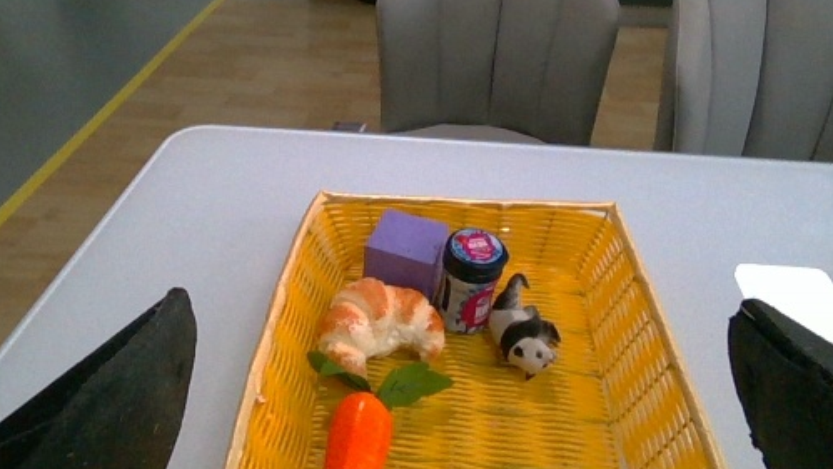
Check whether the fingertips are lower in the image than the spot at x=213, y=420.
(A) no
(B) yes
(A) no

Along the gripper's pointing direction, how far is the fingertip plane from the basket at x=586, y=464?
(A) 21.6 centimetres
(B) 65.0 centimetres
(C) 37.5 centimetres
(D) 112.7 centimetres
(A) 21.6 centimetres

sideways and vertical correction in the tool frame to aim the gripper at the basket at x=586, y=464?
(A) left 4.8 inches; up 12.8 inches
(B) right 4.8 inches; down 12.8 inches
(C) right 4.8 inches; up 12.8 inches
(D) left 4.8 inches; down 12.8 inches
(B) right 4.8 inches; down 12.8 inches

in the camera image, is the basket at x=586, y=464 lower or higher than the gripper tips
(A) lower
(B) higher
(A) lower

